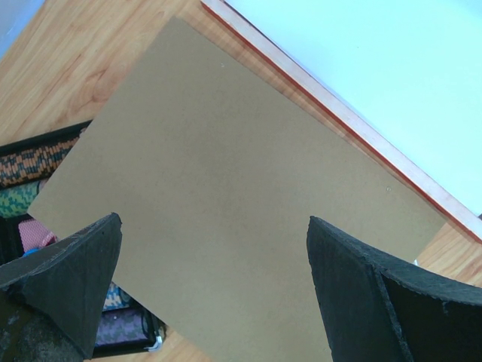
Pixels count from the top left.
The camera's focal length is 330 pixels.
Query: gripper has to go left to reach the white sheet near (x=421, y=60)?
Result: No.
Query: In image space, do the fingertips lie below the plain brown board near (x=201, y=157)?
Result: Yes.
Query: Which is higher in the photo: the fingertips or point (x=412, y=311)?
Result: The fingertips.
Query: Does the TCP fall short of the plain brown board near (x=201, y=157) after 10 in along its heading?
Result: No.
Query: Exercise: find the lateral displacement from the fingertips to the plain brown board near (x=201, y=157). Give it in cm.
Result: Left: 1.6 cm.
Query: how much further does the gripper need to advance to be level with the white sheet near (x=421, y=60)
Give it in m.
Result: Roughly 0.267 m.
